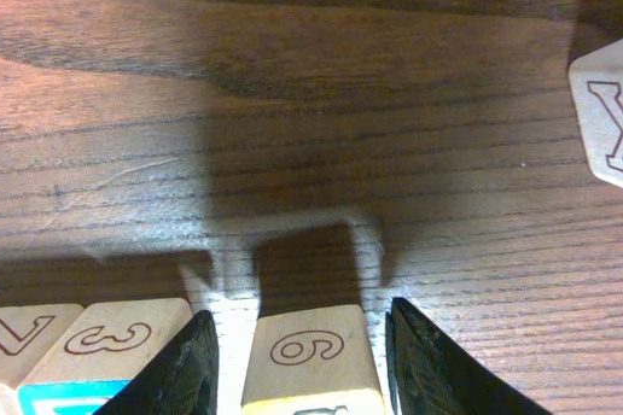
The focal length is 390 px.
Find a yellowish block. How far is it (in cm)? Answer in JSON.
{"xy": [308, 355], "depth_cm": 8.9}
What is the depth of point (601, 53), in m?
0.081
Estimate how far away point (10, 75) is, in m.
0.091
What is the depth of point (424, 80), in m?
0.089
